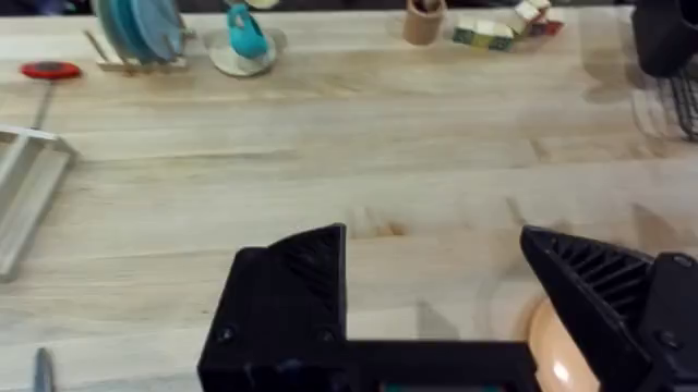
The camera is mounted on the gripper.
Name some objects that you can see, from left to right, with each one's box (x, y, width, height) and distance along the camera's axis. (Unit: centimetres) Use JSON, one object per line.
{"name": "white wooden tray", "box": [0, 125, 76, 157], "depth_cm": 52.3}
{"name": "red handled screwdriver", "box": [21, 61, 61, 69], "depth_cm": 57.6}
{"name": "blue plate", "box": [92, 0, 33, 52], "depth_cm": 50.9}
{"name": "blue plate", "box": [109, 0, 47, 63], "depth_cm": 53.9}
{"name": "blue plate", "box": [130, 0, 52, 61], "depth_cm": 54.4}
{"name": "white saucer", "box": [205, 30, 72, 47], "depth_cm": 61.3}
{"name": "teal mug", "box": [228, 3, 40, 56], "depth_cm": 53.5}
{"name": "brown cup", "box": [404, 0, 42, 46], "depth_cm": 62.0}
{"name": "small green box", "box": [453, 27, 21, 18], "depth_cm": 64.9}
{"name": "small green box", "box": [489, 37, 25, 14], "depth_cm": 64.7}
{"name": "black container", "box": [633, 0, 65, 77], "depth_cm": 56.2}
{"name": "black wire rack", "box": [669, 63, 29, 80], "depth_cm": 64.6}

